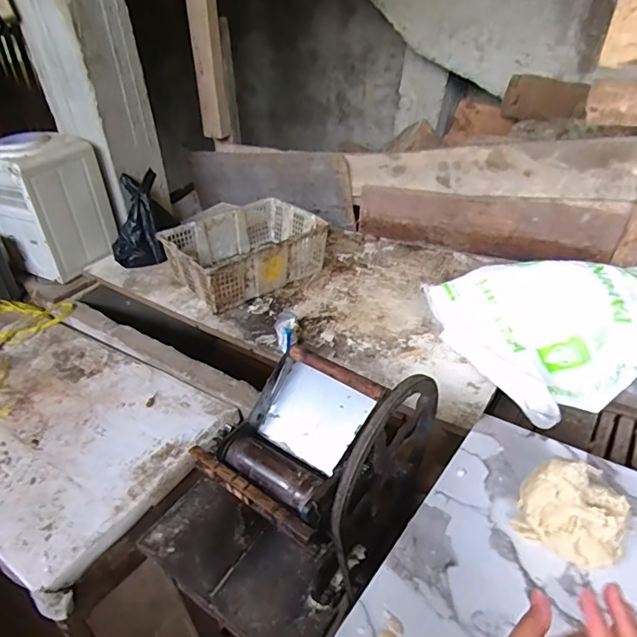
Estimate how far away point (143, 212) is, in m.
1.59
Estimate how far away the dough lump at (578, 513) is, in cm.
51.9
